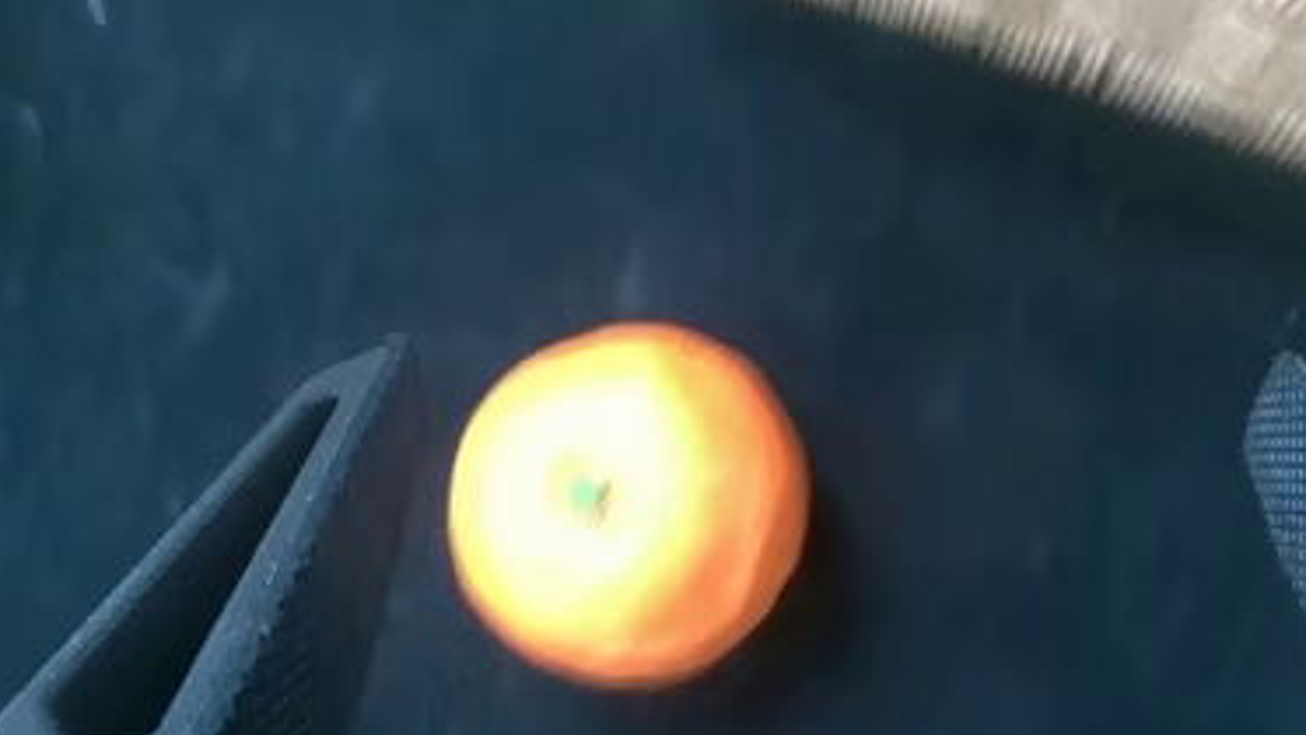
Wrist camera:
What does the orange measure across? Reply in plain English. About 2.9 inches, judging by the image.
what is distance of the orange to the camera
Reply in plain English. The orange sits about 8.7 inches away.
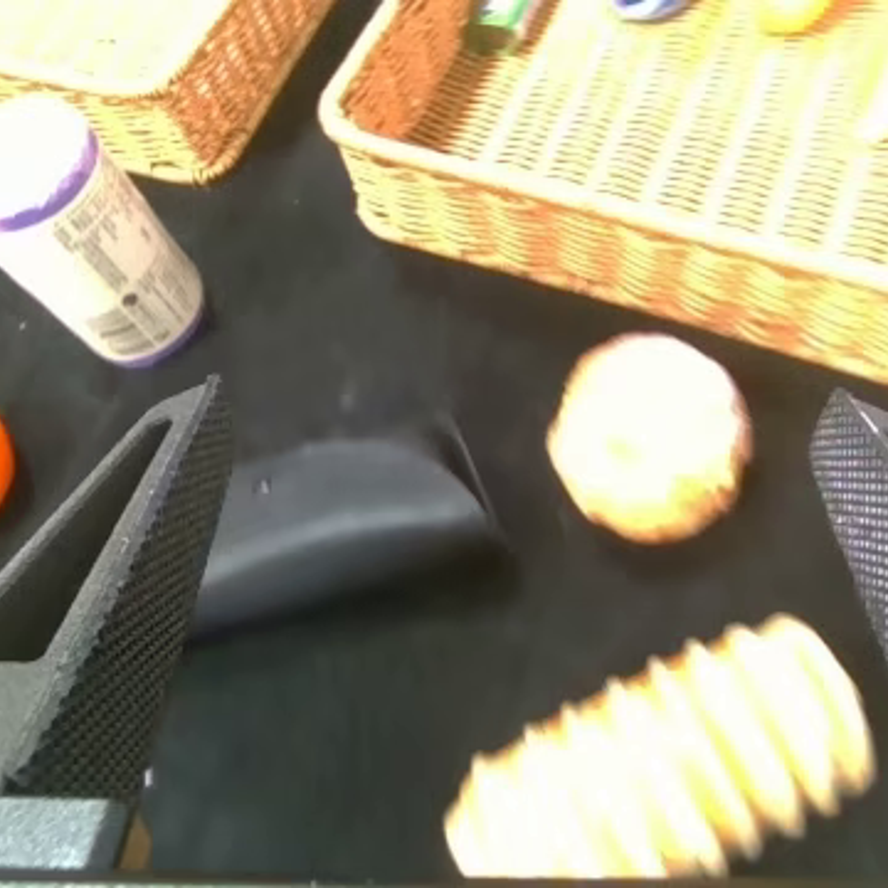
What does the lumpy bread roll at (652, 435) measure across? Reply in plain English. About 2.8 inches, judging by the image.
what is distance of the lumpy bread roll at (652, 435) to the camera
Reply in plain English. The lumpy bread roll at (652, 435) sits about 11.4 inches away.
